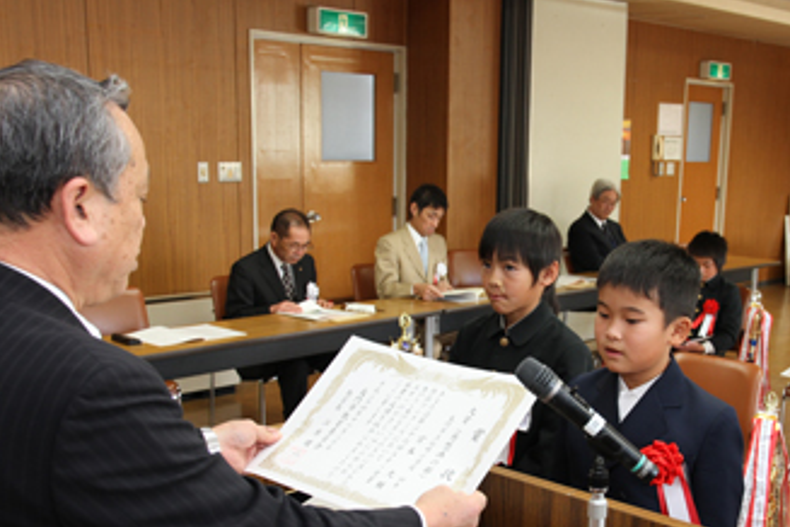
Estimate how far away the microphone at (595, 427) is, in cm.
117.4
